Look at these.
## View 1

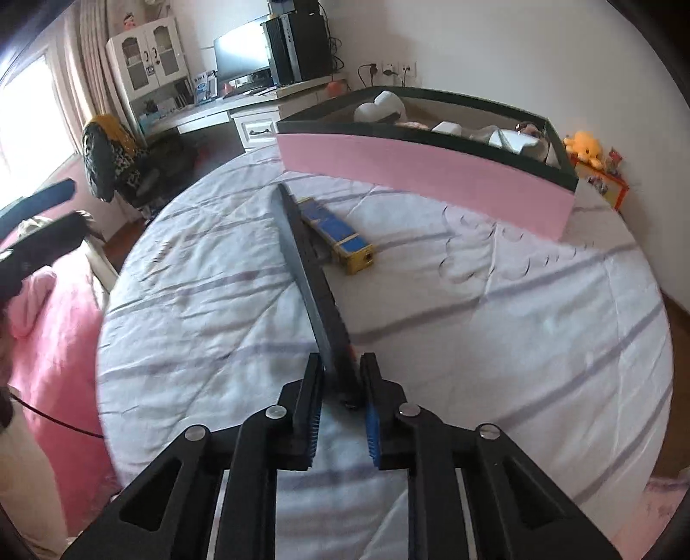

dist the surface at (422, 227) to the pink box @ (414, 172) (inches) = 2.1
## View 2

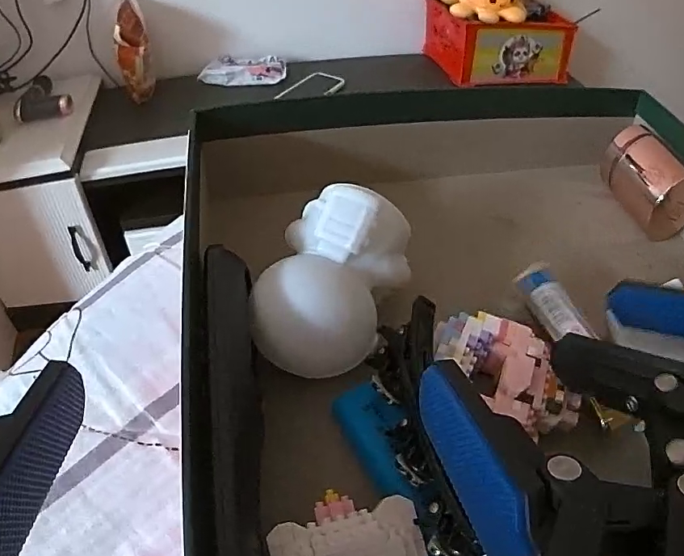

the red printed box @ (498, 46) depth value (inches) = 38.3
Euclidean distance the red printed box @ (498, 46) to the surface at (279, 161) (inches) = 36.9
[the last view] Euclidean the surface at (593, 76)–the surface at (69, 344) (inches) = 63.9
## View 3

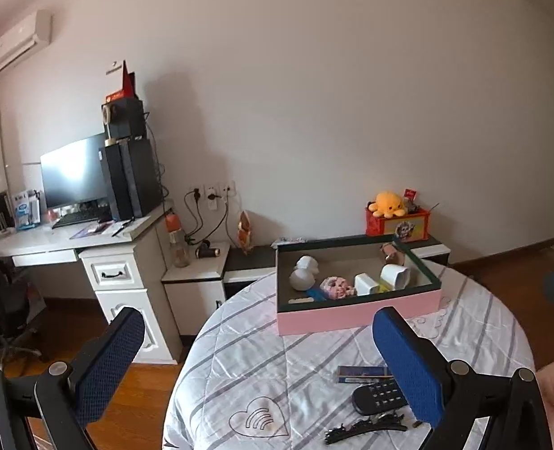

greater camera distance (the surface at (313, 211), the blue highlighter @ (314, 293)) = surface at (313, 211)
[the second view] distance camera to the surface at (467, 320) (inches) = 6.9
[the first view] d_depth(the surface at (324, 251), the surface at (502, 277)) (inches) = 1.3
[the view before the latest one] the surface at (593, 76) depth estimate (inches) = 53.0
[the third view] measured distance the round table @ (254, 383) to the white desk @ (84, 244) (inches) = 40.3
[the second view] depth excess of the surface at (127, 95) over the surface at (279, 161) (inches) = 28.7
